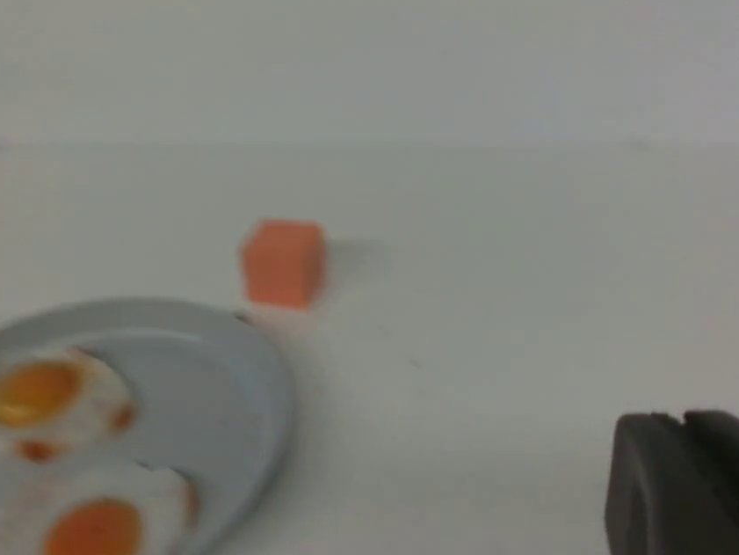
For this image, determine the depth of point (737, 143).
Approx. 56 cm.

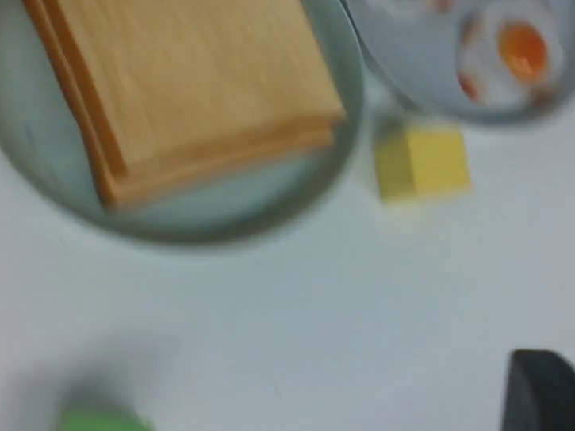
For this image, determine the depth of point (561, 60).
Approx. 47 cm.

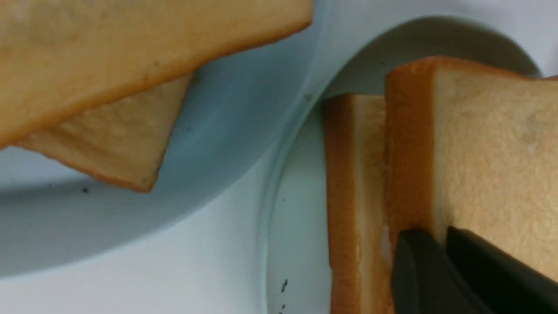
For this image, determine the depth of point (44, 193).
Approx. 11 cm.

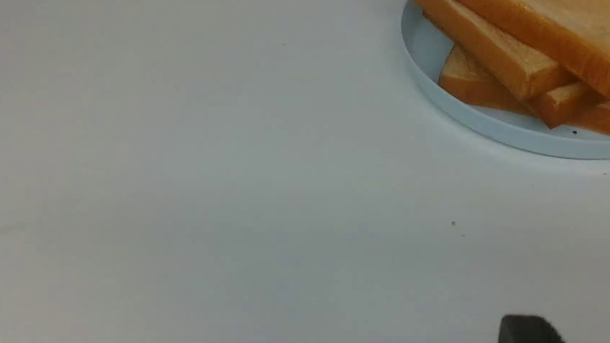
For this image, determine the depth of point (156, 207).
Approx. 30 cm.

